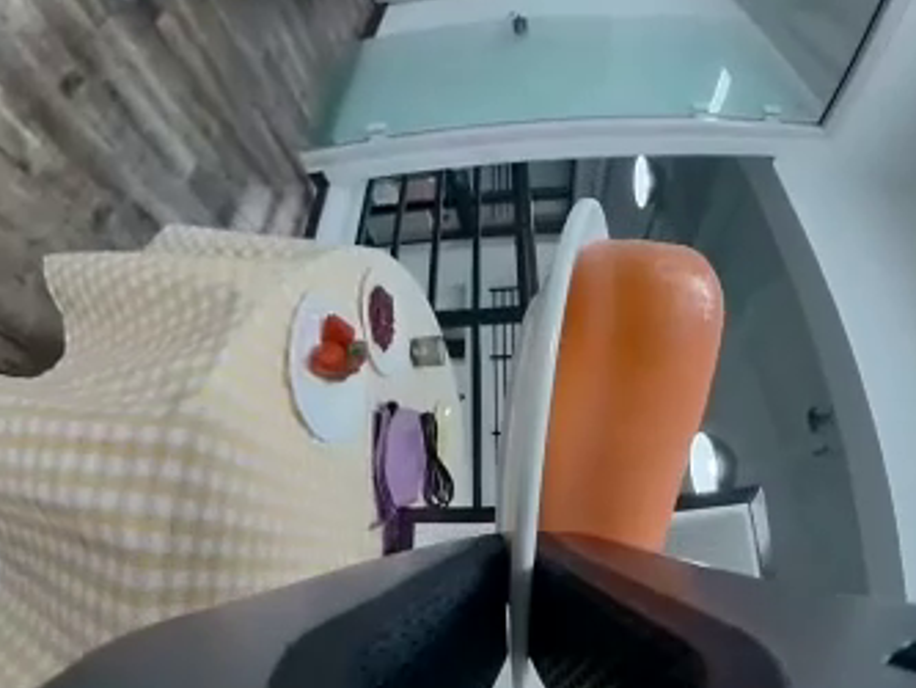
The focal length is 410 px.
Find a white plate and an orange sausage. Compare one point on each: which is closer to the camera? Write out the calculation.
White plate: pixel (397, 359), depth ≈ 56.8 cm
Orange sausage: pixel (642, 331), depth ≈ 10.4 cm
Comparison: 10.4 < 56.8
Closer to the camera: orange sausage
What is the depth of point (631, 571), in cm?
7.4
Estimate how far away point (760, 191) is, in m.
1.588
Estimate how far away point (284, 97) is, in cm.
138.1
